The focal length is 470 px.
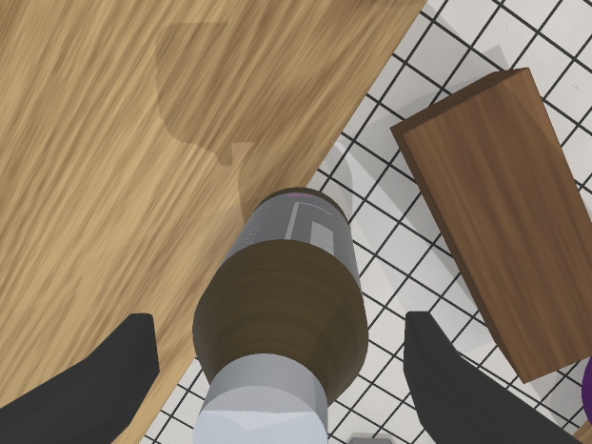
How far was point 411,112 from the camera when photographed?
9.21 inches

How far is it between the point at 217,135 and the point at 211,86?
2.4 cm

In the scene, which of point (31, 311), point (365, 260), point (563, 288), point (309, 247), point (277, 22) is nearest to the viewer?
point (309, 247)

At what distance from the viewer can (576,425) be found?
0.897 feet

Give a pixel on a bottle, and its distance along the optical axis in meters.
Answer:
(278, 335), 0.120 meters

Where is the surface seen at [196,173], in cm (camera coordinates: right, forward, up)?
(-5.2, 25.0, 2.5)

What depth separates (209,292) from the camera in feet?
0.470

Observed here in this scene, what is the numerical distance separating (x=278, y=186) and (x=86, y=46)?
11.7 centimetres

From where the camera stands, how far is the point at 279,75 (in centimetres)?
23.5

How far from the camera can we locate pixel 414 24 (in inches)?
8.81

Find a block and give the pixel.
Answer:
(516, 223)

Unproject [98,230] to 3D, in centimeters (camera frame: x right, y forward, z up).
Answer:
(-10.8, 26.1, -0.5)

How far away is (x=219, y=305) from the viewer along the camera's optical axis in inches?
5.34

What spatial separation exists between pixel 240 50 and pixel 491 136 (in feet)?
0.407

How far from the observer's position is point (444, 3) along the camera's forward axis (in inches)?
8.69

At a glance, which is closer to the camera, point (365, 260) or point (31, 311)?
point (365, 260)

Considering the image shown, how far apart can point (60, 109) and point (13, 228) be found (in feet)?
0.239

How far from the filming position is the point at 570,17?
219 mm

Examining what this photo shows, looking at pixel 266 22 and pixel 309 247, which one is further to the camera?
pixel 266 22
